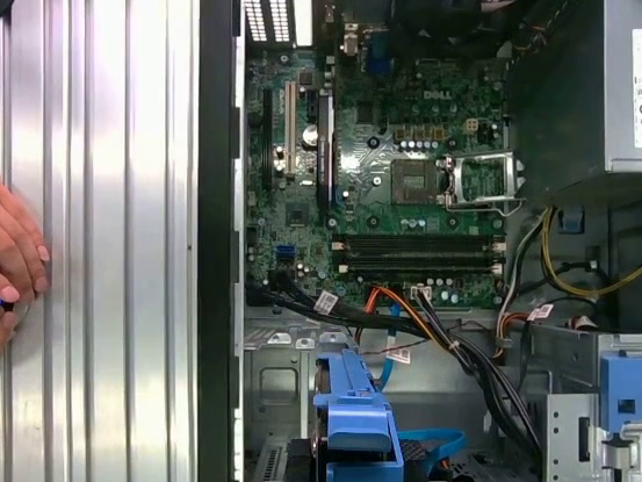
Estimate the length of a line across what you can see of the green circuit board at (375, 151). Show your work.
True size ≈ 19.7 cm
Opposite edges: (371, 284), (378, 76)
Apparent size = √((378 − 371)² + (284 − 76)²) = 208 px
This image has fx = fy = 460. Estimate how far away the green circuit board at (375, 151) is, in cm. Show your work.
Distance from the camera = focal length × true size / apparent size = 460 × 19.7 / 208 = 43.6 cm
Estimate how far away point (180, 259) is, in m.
0.448
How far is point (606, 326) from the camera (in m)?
0.418
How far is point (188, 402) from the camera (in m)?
0.447
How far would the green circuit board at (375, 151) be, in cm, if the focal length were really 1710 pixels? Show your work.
Distance from the camera = focal length × true size / apparent size = 1710 × 19.7 / 208 = 162.0 cm
